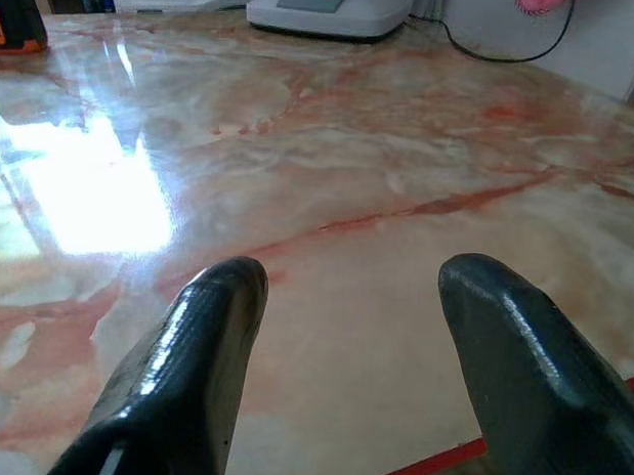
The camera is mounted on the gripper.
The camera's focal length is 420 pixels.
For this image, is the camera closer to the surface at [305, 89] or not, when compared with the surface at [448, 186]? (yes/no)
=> no
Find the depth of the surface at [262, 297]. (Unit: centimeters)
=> roughly 10.4 cm
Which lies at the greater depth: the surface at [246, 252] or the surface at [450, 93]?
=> the surface at [450, 93]
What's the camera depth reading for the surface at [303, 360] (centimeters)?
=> roughly 17.5 cm
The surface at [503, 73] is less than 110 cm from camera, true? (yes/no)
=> yes
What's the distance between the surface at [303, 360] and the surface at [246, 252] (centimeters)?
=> roughly 7.6 cm
